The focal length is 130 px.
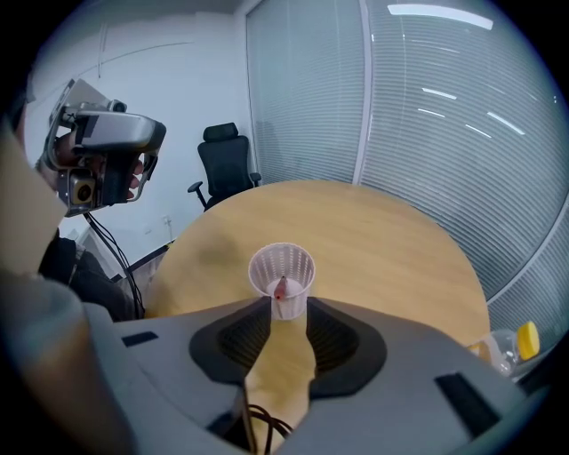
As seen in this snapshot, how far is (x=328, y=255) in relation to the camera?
11.94 inches

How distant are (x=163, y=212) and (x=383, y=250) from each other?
1819 millimetres

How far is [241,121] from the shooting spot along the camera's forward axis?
1161 millimetres

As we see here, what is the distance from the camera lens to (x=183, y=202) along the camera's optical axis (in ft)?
4.157

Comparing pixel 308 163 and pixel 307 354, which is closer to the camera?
pixel 307 354

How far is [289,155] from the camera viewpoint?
99.3cm

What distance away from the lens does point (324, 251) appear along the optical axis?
1.027 ft

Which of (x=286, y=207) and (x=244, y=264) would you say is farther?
(x=286, y=207)

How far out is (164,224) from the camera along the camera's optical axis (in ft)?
3.981

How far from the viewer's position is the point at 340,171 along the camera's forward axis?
752 millimetres

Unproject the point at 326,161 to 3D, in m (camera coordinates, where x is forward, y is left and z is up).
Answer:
(0.789, -0.260, 0.447)

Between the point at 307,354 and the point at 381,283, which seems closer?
the point at 307,354

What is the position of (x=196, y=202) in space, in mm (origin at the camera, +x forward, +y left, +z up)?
(1373, 1036, 331)

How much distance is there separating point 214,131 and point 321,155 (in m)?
1.093

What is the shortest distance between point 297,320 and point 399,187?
0.753 meters

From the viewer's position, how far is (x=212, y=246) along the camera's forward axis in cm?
33.4

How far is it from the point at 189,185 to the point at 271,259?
1.545 m
